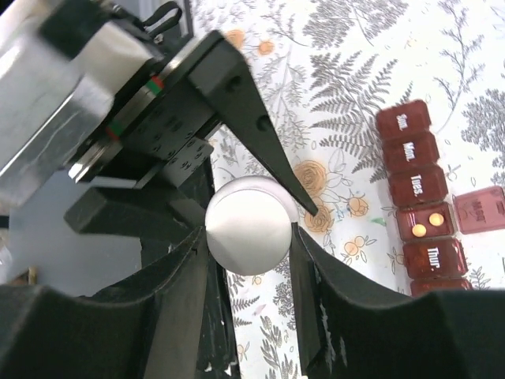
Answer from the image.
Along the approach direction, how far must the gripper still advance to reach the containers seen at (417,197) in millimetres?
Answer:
72 mm along the approach axis.
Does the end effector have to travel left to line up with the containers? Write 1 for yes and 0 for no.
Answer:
0
